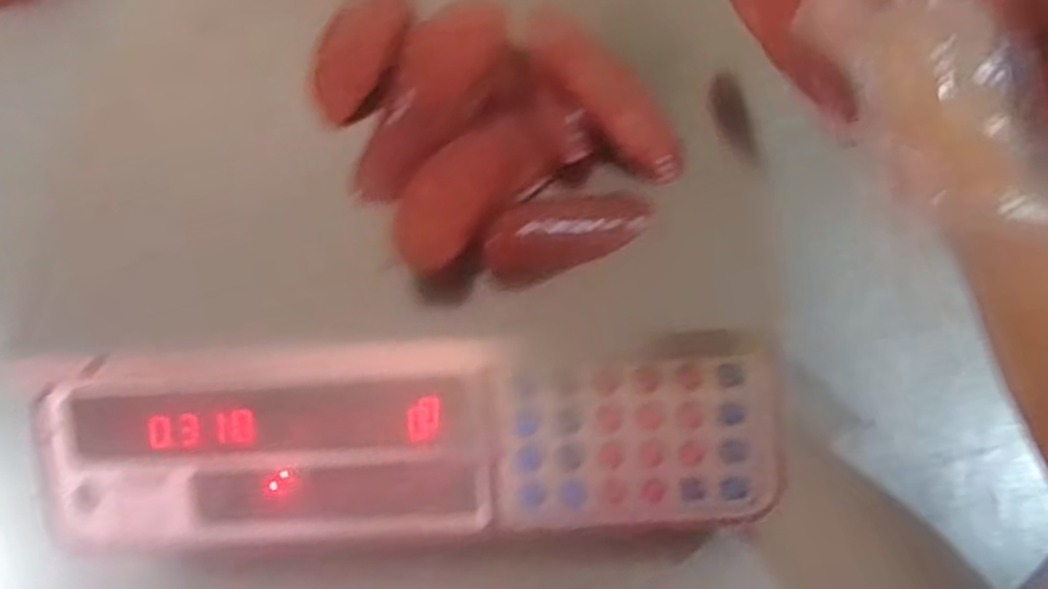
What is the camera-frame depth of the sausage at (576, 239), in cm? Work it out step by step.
Edge pixels: (482, 264), (649, 204)
Actual size across the line of sight ≈ 8.1 cm
Size in the image = √((649 − 482)² + (264 − 204)²) = 177 px
Focal length ≈ 930 px
Depth = focal length × actual size ÷ size in the image = 930 × 8.1 ÷ 177 = 42.6 cm
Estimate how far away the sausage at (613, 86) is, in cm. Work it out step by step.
Edge pixels: (535, 13), (677, 176)
Actual size across the line of sight ≈ 10.6 cm
Size in the image = √((677 − 535)² + (176 − 13)²) = 216 px
Depth = focal length × actual size ÷ size in the image = 930 × 10.6 ÷ 216 = 45.6 cm
